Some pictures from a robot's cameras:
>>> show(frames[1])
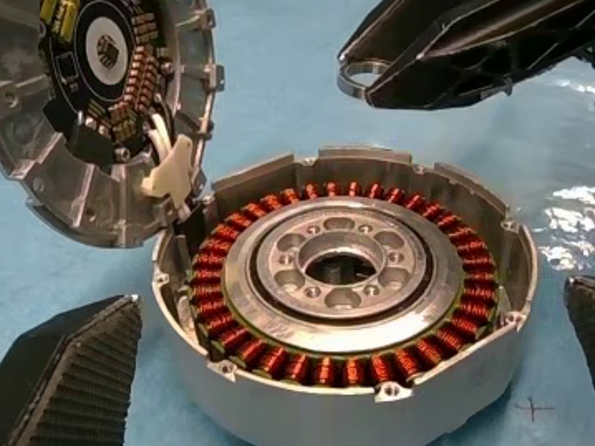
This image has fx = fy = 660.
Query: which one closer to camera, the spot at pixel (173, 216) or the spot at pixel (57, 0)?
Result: spot at pixel (57, 0)
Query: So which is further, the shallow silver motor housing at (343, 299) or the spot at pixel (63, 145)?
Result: shallow silver motor housing at (343, 299)
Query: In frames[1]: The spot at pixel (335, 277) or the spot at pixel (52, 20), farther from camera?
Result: spot at pixel (335, 277)
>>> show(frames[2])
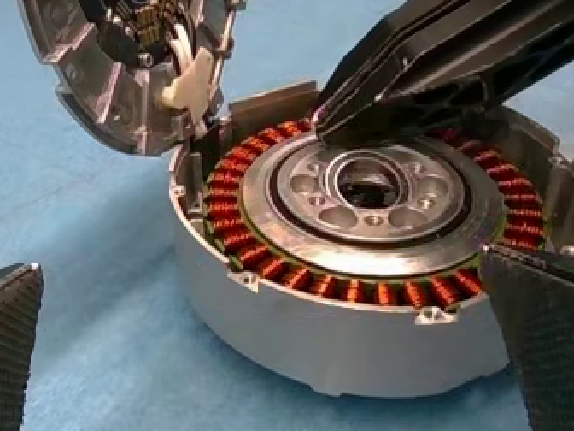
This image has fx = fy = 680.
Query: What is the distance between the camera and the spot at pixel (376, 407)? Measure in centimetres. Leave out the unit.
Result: 15.5
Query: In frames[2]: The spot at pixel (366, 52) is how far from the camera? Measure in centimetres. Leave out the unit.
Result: 17.5
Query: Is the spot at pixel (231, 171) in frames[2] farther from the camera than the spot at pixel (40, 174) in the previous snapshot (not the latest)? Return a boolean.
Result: true
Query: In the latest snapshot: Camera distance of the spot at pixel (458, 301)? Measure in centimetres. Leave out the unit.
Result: 13.9
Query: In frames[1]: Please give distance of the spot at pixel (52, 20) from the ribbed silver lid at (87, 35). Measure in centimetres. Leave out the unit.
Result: 1.3
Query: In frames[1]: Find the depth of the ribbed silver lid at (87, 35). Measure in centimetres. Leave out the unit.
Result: 14.7
